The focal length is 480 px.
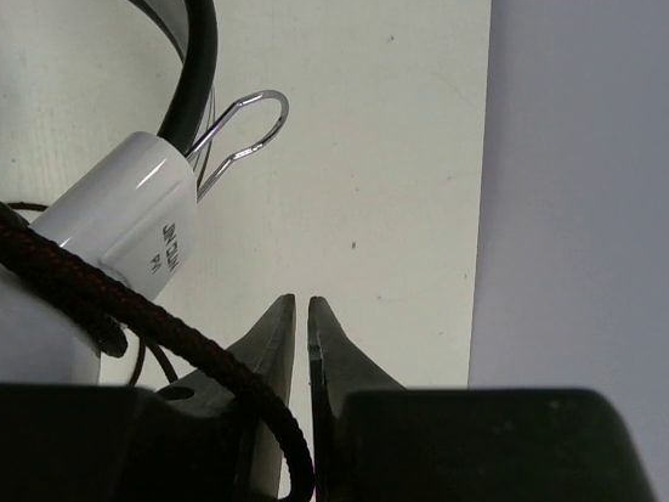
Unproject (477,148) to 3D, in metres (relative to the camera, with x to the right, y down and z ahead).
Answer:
(0.174, -0.124, 0.585)

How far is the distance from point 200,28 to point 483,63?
0.527 m

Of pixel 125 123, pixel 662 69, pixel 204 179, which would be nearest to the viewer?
pixel 125 123

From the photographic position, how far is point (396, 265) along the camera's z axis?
52.3 centimetres

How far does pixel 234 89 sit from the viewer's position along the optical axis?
0.370 meters

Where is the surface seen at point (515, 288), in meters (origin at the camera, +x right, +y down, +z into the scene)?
(0.224, 0.047, 0.595)

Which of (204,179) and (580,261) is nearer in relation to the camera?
(204,179)

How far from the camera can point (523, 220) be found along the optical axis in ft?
1.881

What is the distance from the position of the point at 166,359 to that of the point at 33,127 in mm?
187

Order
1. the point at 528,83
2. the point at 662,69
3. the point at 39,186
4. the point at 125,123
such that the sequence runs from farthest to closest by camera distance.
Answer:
the point at 528,83 > the point at 662,69 > the point at 125,123 > the point at 39,186

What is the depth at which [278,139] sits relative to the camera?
1.321ft

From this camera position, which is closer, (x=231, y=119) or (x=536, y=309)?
(x=231, y=119)

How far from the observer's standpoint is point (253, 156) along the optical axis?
0.390 m

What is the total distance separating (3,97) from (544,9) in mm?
521

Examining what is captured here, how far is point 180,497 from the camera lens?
3.8 cm

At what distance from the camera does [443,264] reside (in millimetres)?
578

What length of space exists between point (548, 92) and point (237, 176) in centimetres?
36.7

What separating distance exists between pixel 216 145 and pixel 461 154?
1.032 ft

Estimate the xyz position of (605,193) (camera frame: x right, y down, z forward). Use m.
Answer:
(0.282, -0.059, 0.500)

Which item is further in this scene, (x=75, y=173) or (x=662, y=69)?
(x=662, y=69)

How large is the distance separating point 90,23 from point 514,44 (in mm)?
454

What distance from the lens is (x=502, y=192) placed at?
591 mm

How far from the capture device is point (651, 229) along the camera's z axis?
0.472 metres
